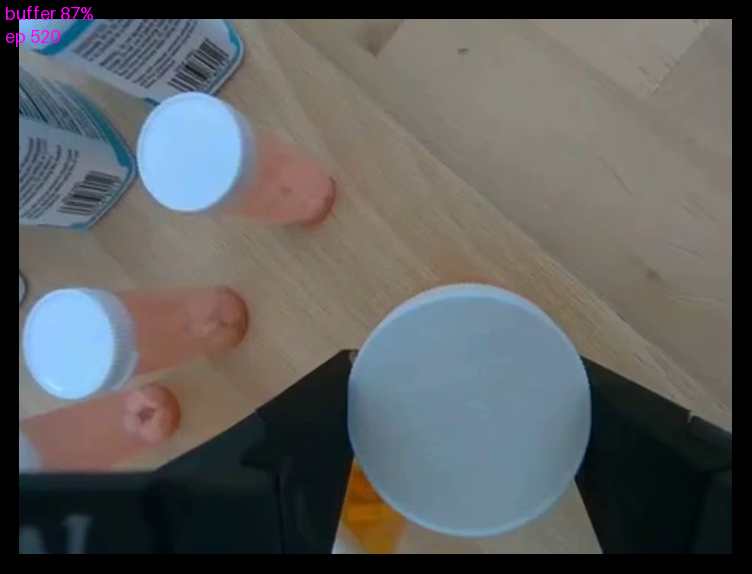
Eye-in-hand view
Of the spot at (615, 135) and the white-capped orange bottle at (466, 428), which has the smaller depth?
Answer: The white-capped orange bottle at (466, 428)
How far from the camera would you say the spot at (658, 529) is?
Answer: Roughly 6.5 cm
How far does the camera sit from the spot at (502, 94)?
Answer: Roughly 19.2 cm
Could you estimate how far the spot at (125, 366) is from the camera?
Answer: Roughly 12.4 cm
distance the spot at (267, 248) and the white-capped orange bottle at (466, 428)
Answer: Roughly 11.2 cm
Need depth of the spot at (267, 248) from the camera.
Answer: Roughly 17.6 cm
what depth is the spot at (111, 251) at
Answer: Roughly 19.4 cm
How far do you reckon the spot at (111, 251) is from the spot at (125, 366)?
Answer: Roughly 8.8 cm
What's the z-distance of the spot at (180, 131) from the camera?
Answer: Roughly 11.2 cm
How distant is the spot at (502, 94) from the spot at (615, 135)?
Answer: Roughly 4.8 cm
